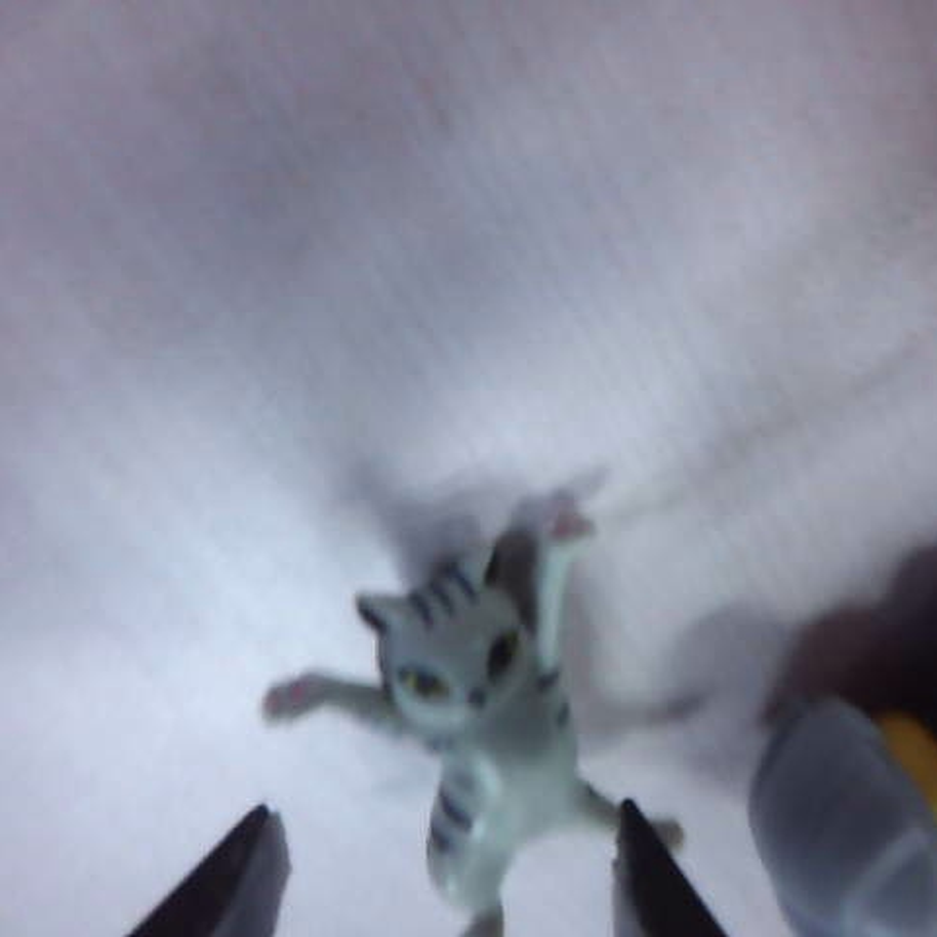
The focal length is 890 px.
how far to the grey-striped white tiger doll at x=469, y=643 from gripper tips in each direction
Give it in centimetres.
Right 0.1 cm, up 1.0 cm, forward 1.6 cm.
